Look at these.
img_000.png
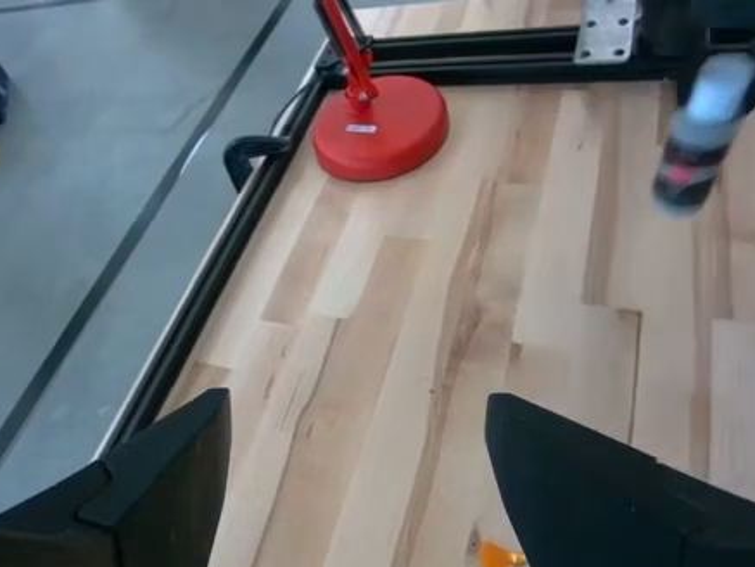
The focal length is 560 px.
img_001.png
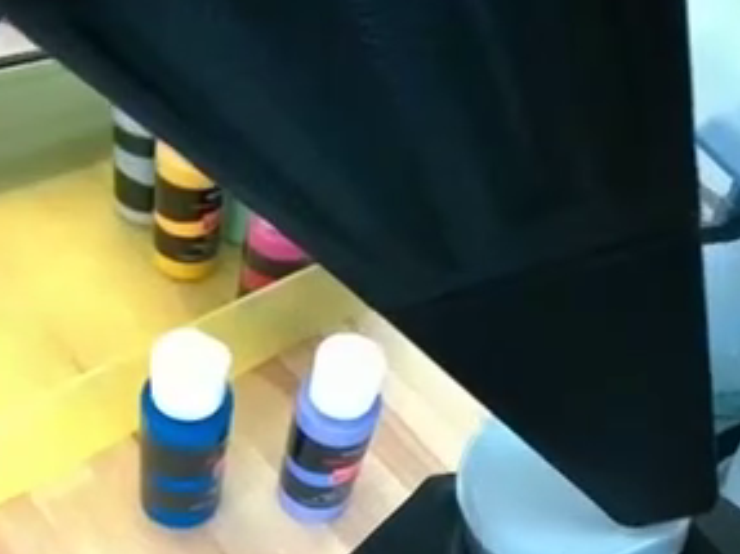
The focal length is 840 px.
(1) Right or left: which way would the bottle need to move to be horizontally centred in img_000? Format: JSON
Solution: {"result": "left"}
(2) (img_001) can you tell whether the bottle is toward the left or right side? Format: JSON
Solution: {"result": "left"}
